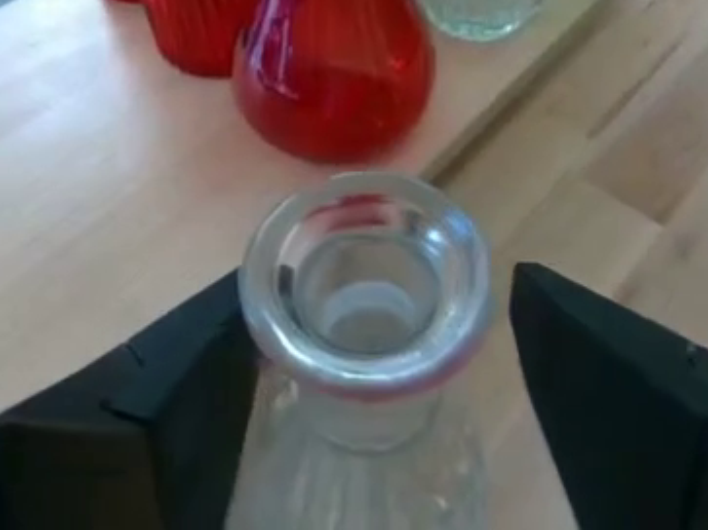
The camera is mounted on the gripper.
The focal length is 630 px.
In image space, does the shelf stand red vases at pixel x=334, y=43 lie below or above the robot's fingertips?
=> above
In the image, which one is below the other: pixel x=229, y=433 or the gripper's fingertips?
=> pixel x=229, y=433
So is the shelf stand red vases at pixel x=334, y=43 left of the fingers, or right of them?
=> left
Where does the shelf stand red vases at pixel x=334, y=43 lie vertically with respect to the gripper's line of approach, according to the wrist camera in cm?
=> 3.2 centimetres up
